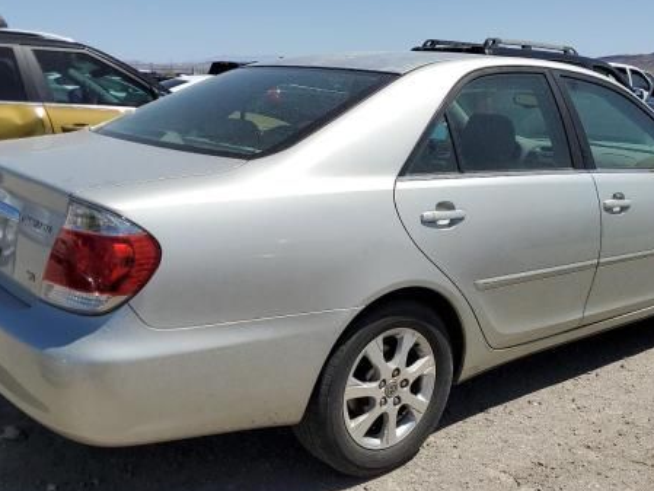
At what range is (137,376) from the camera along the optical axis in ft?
8.18

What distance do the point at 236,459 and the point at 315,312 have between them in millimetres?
899

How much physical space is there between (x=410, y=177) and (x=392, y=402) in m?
0.87

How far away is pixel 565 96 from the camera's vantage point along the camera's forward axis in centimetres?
386

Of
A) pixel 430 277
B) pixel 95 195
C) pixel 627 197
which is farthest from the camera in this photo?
pixel 627 197

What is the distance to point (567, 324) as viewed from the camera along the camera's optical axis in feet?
12.4

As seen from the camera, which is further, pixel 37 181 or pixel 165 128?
pixel 165 128

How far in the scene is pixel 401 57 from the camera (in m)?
3.67

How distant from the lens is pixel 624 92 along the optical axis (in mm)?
4248

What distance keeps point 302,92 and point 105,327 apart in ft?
4.48

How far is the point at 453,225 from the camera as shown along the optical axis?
3.15 m

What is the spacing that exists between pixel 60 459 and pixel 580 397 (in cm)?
245

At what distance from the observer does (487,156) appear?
342cm

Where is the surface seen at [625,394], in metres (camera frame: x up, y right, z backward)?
(-0.76, 1.52, -4.07)

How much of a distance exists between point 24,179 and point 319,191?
0.99m

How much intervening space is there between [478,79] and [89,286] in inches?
74.9

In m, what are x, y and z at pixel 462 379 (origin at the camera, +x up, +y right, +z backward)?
(-0.58, 0.58, -3.46)

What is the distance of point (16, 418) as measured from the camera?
3.58m

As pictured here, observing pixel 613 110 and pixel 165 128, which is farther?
pixel 613 110

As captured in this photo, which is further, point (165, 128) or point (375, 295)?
point (165, 128)

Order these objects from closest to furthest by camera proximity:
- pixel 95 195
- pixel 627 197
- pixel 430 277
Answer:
pixel 95 195, pixel 430 277, pixel 627 197

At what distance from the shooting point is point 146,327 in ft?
8.19

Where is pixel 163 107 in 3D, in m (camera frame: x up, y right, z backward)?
(0.63, -0.74, -3.77)
